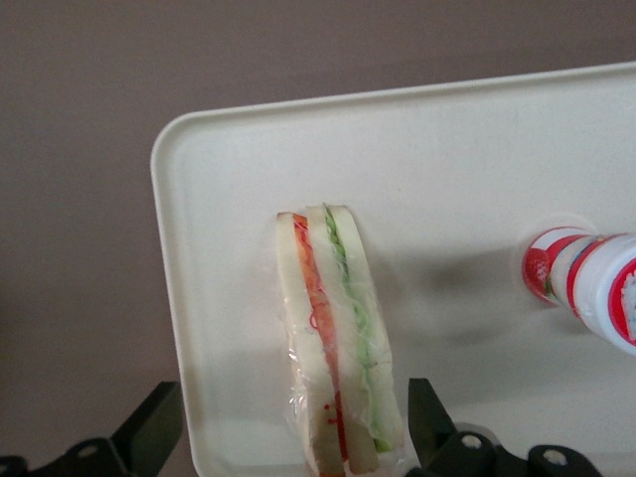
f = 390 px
What's the depth of the tray near 448,179 in this frame? (in mm) Reply in plain English.
Close to 240 millimetres.
Tell which is farther away: the spot at 341,161 or the spot at 617,313. Reply in plain English.
The spot at 341,161 sits farther back.
Camera distance of the sandwich near 332,339? (in mm) Reply in plain English.
Around 184 millimetres.
The sandwich near 332,339 and the tray near 448,179: distance? (in mm) Reply in plain English.
Around 126 millimetres, point to point.
depth of the spot at 347,226
(in mm) Reply in plain English.
The spot at 347,226 sits about 237 millimetres away.
Checking: how far is the spot at 279,253 from my camera right now? (in mm) Reply in plain English.
226 millimetres or so.
Estimate the camera's range to the spot at 349,161. (in mm) Reply in plain English.
About 244 millimetres from the camera.
